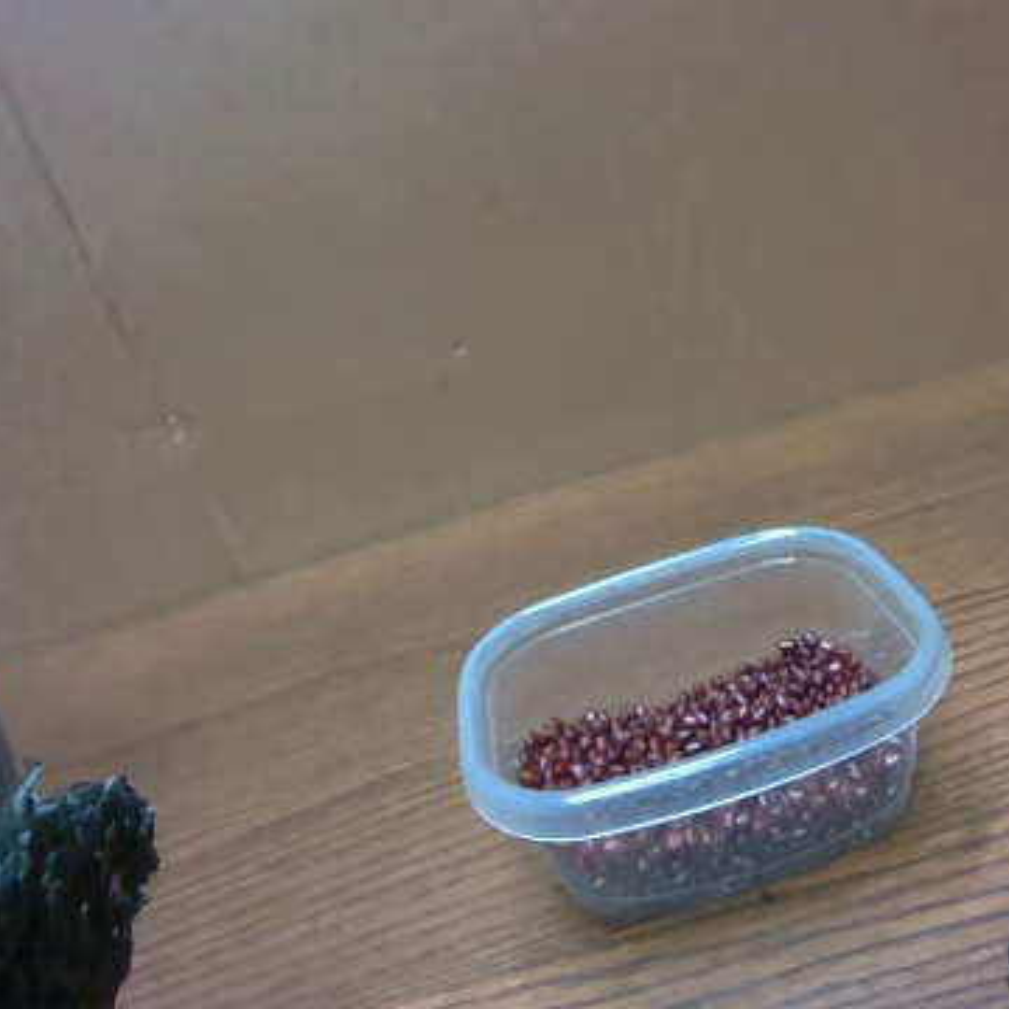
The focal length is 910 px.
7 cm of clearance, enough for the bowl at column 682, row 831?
No

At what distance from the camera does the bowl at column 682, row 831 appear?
Around 27.9 cm.

